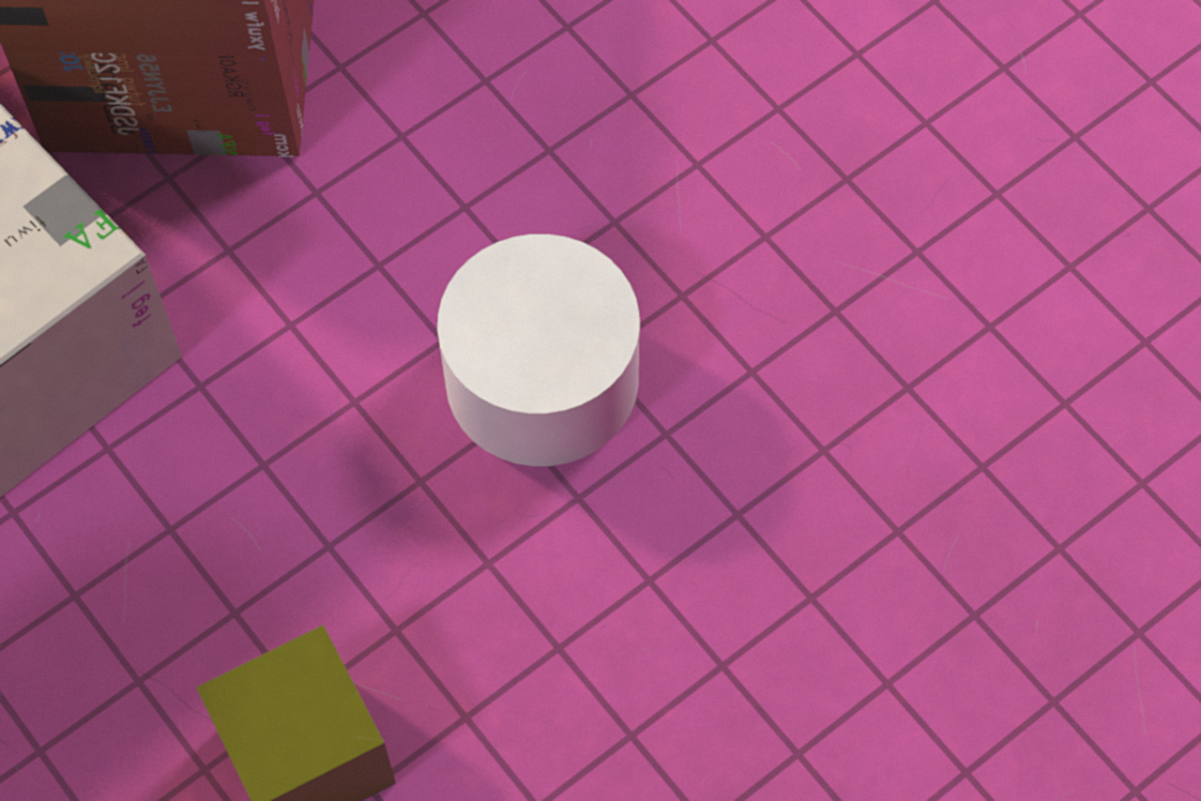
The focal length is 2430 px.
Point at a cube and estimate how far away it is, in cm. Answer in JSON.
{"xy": [298, 725], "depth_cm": 51.5}
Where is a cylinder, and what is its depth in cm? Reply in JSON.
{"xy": [539, 349], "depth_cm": 55.4}
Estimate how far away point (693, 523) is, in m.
0.57
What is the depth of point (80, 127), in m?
0.60
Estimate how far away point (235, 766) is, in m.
0.51
